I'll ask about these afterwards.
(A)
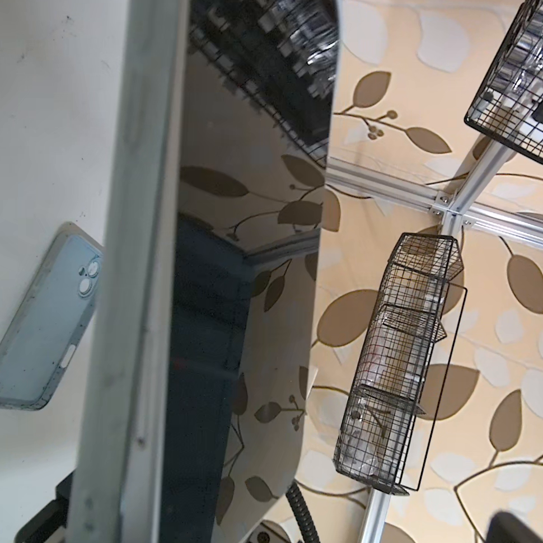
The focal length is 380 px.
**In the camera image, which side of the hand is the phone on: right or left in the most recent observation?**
Left.

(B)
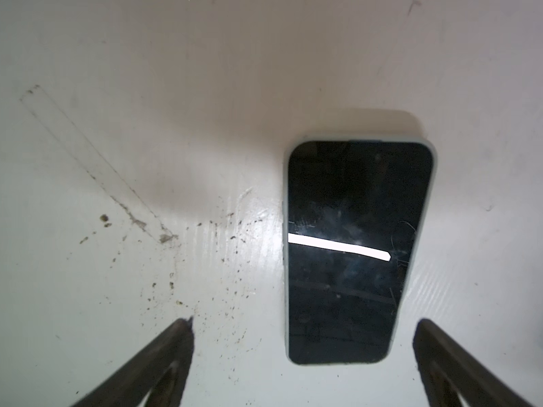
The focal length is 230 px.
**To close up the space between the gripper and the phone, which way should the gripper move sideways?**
Right.

